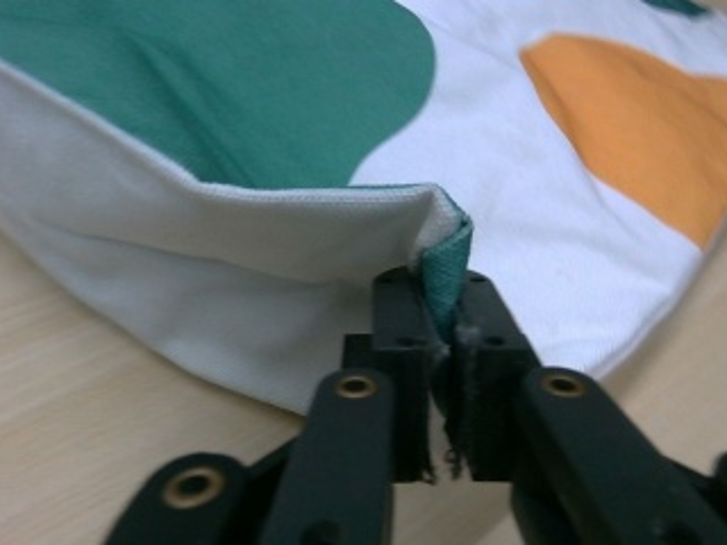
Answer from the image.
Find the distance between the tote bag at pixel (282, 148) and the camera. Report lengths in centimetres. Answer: 18.6 centimetres
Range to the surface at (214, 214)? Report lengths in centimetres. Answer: 10.1 centimetres
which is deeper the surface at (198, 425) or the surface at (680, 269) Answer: the surface at (680, 269)
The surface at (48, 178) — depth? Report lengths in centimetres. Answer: 13.3 centimetres
